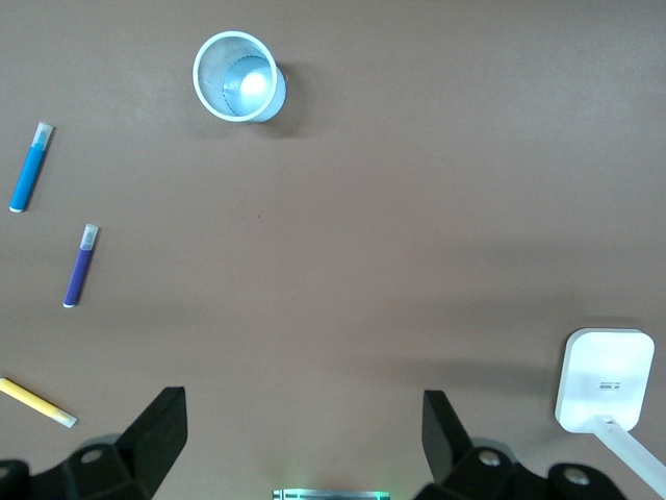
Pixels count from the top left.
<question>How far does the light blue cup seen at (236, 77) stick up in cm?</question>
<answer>9</answer>
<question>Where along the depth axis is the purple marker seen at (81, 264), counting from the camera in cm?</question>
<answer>57</answer>
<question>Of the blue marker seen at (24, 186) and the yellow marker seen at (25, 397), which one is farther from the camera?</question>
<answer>yellow marker</answer>
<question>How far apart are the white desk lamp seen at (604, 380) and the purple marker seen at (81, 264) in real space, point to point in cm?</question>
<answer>78</answer>
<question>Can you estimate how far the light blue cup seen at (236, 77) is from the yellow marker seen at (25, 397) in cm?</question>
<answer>59</answer>
